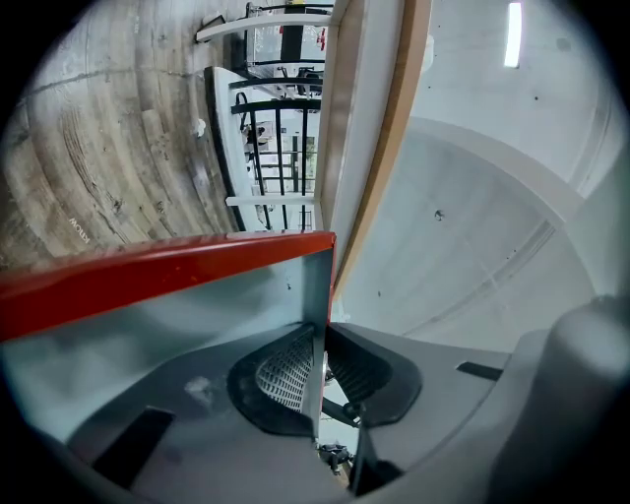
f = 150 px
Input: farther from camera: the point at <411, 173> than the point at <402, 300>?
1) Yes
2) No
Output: 2) No
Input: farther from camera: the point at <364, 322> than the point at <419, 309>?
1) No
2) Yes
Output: 2) Yes
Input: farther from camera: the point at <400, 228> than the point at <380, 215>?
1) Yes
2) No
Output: 2) No
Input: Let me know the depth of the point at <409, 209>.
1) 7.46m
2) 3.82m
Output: 2) 3.82m
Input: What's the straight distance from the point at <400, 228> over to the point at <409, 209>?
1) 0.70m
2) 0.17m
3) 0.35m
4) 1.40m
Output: 1) 0.70m
